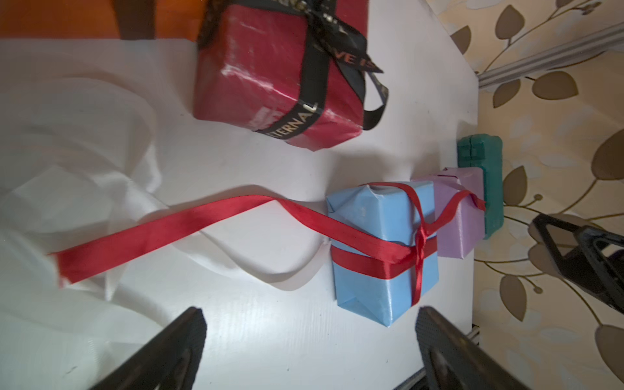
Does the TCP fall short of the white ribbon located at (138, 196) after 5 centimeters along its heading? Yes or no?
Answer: Yes.
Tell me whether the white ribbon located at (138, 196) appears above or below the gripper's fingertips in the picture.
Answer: Above.
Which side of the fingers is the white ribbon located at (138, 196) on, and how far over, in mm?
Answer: 128 millimeters left.
